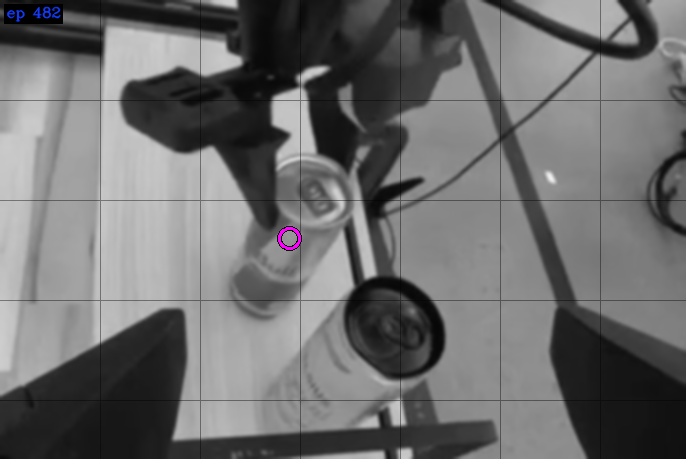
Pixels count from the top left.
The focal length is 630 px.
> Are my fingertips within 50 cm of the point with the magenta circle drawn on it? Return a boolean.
true
